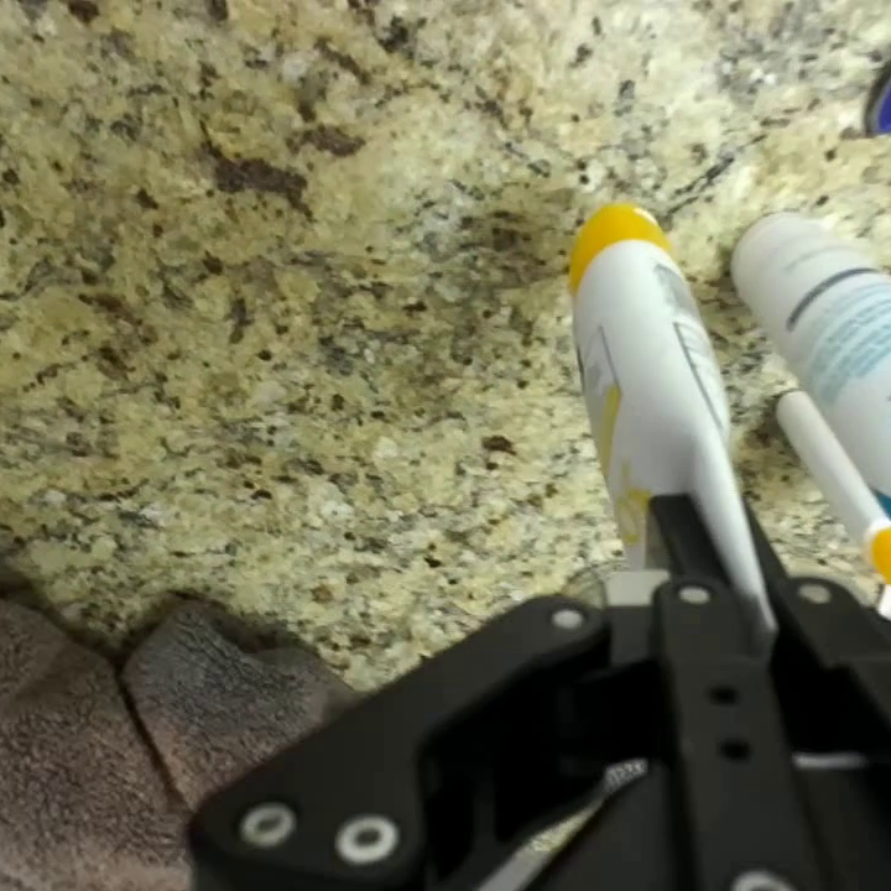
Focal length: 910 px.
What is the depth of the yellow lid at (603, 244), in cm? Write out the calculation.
Physical size ≈ 2.4 cm
Edges: (571, 258), (655, 222)
Size in the image = √((655 − 571)² + (258 − 222)²) = 91 px
Distance from the camera = focal length × physical size ÷ size in the image = 910 × 2.4 ÷ 91 = 24.0 cm
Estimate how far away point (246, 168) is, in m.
0.28
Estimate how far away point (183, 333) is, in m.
0.31
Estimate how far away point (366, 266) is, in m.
0.30
